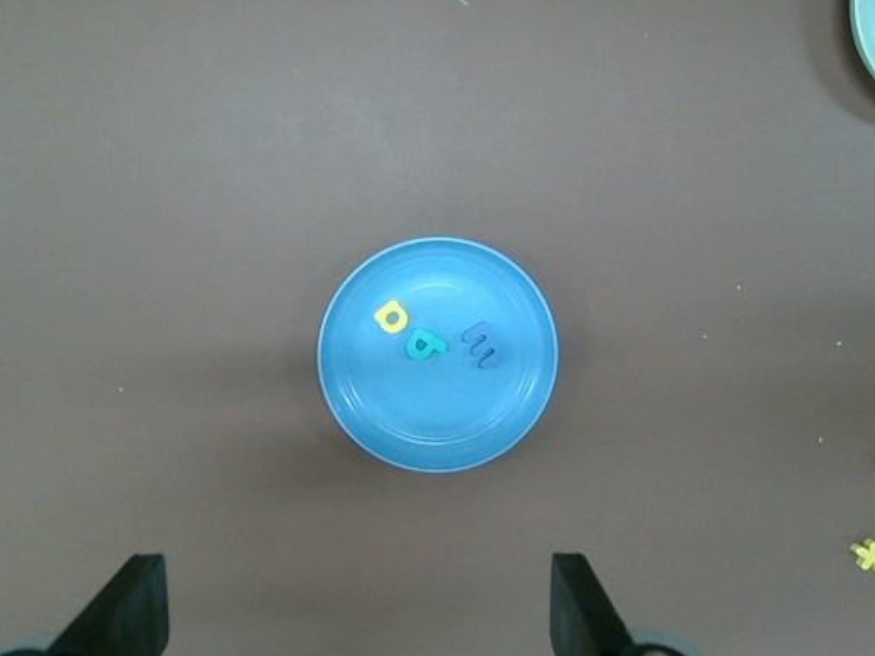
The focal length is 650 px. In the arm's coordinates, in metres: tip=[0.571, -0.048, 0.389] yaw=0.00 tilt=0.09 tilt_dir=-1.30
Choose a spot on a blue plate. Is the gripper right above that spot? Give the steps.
Blue plate: at (436, 335)
Where the gripper would land: (378, 315)
Error right in the picture ≈ 0.048 m
Error up in the picture ≈ -0.018 m
Picture right, in the arm's axes = (cos(yaw), sin(yaw)) = (cos(0.00), sin(0.00)) = (1.000, 0.000)
Picture up, in the arm's axes = (-sin(yaw), cos(yaw)) = (0.000, 1.000)
Move = error right × picture right + error up × picture up = 0.048 × (1.000, 0.000) + (-0.018) × (0.000, 1.000) = (0.048, -0.018) m
Goal = tip + move = (0.571, -0.048) + (0.048, -0.018) = (0.619, -0.066) m
Length of the move = √(0.048² + (-0.018)²) = 0.051 m
Lined up (within 0.02 m)? 0.051 ≥ 0.02, so no
